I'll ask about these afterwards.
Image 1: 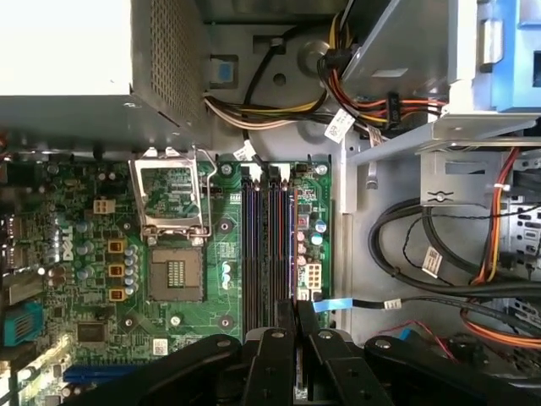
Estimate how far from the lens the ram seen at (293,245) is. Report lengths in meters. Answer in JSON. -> {"result_m": 0.248}
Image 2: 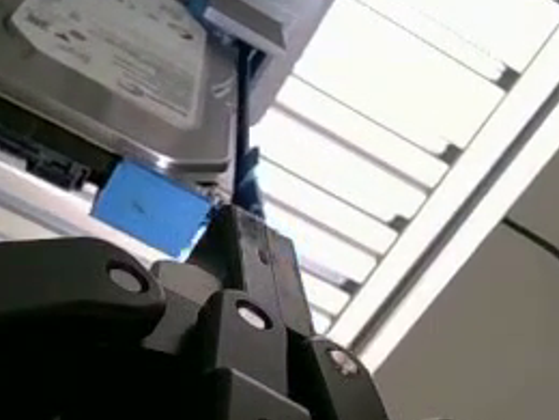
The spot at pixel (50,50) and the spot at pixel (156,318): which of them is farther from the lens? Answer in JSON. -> {"result": "spot at pixel (50,50)"}
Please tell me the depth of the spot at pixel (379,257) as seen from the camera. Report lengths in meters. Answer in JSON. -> {"result_m": 0.411}
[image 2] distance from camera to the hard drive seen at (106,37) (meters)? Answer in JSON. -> {"result_m": 0.260}
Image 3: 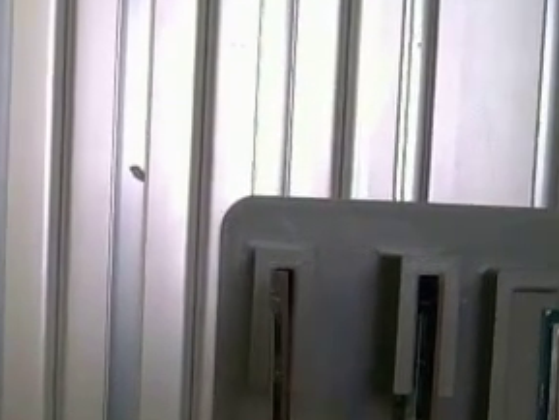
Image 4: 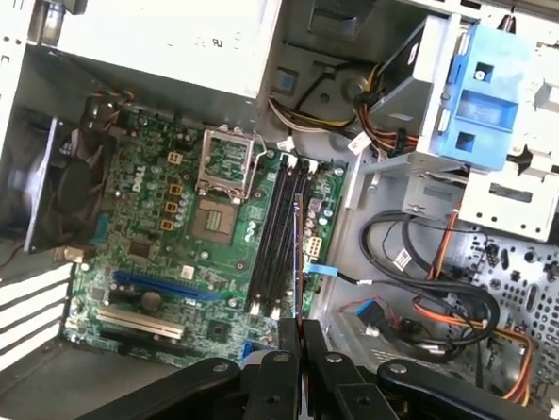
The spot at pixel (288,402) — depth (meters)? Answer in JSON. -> {"result_m": 0.088}
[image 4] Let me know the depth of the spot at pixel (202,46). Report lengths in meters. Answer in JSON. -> {"result_m": 0.233}
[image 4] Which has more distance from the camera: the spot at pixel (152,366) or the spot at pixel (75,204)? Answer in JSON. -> {"result": "spot at pixel (152,366)"}
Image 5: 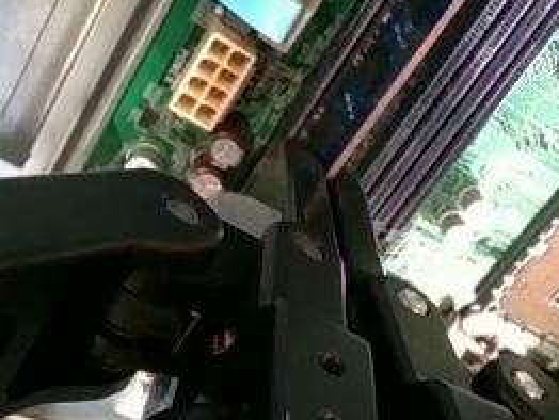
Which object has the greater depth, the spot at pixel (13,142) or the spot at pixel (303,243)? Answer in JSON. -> {"result": "spot at pixel (13,142)"}
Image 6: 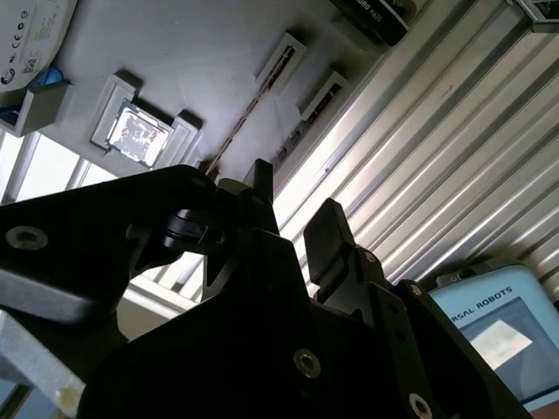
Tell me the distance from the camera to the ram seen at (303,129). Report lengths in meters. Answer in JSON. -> {"result_m": 0.245}
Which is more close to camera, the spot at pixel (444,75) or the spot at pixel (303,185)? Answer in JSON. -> {"result": "spot at pixel (444,75)"}
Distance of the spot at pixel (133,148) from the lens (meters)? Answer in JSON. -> {"result_m": 0.243}
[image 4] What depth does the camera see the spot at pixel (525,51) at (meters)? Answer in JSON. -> {"result_m": 0.228}
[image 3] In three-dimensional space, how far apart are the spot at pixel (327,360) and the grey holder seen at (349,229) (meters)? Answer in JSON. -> {"result_m": 0.036}
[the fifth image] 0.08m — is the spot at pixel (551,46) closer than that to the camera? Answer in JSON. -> {"result": false}
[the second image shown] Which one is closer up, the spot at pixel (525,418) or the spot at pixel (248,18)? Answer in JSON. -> {"result": "spot at pixel (248,18)"}
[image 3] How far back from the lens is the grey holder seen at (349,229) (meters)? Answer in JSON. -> {"result_m": 0.212}
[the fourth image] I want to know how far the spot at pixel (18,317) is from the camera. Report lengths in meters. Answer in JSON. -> {"result_m": 0.300}
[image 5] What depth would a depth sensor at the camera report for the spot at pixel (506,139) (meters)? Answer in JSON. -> {"result_m": 0.185}
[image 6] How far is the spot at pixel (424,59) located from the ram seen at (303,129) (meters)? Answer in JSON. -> {"result_m": 0.093}
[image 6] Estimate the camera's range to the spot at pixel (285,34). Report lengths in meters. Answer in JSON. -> {"result_m": 0.201}
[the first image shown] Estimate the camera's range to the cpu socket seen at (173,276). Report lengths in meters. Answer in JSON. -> {"result_m": 0.256}
